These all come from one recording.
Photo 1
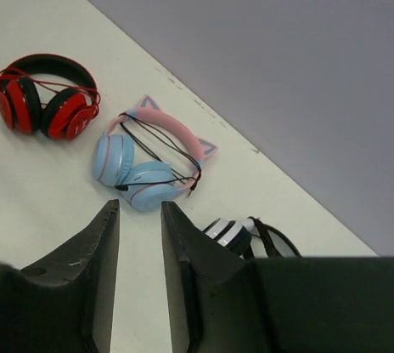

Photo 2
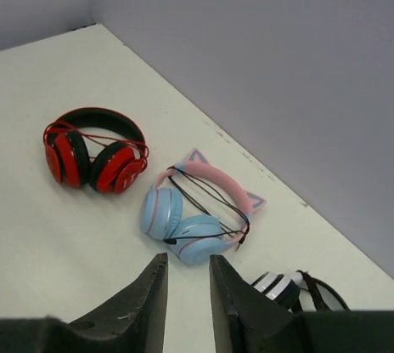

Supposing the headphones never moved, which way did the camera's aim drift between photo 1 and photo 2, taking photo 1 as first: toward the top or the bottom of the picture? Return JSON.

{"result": "the top"}

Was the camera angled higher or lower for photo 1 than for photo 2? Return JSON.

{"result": "lower"}

